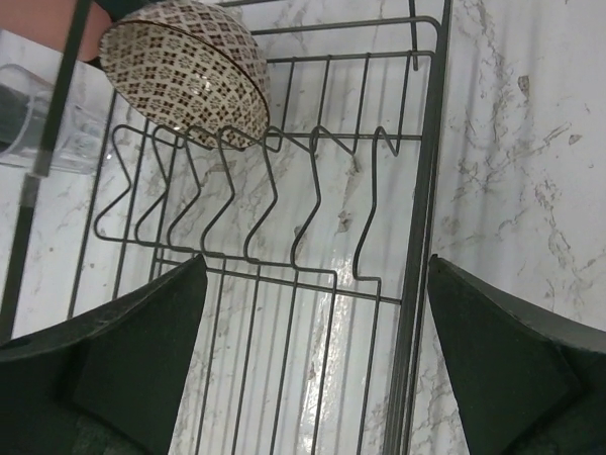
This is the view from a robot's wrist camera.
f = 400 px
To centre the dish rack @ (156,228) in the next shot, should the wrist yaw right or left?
left
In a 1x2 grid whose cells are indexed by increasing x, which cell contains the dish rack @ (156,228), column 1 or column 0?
column 0
